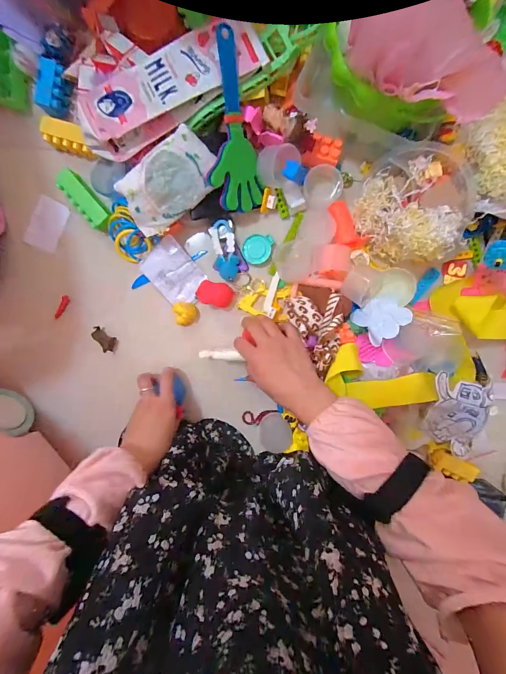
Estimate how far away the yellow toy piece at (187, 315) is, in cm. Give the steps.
Endpoints: (173, 312), (199, 312)
True size ≈ 3.9 cm
Size in pixels = 199 - 173 = 26 px
Focal length ≈ 300 px
Distance = focal length × true size / size in pixels = 300 × 3.9 / 26 = 45.0 cm
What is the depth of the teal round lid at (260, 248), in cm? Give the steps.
Endpoints: (240, 248), (273, 248)
True size ≈ 4.8 cm
Size in pixels = 273 - 240 = 33 px
Distance = focal length × true size / size in pixels = 300 × 4.8 / 33 = 43.6 cm
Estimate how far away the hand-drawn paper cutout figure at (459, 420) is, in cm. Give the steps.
Endpoints: (477, 382), (457, 455)
True size ≈ 10.4 cm
Size in pixels = √((477 - 457)² + (455 - 382)²) = 76 px
Distance = focal length × true size / size in pixels = 300 × 10.4 / 76 = 41.1 cm
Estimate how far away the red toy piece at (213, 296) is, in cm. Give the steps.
Endpoints: (196, 289), (234, 298)
True size ≈ 5.7 cm
Size in pixels = √((234 - 196)² + (298 - 289)²) = 39 px
Distance = focal length × true size / size in pixels = 300 × 5.7 / 39 = 43.8 cm
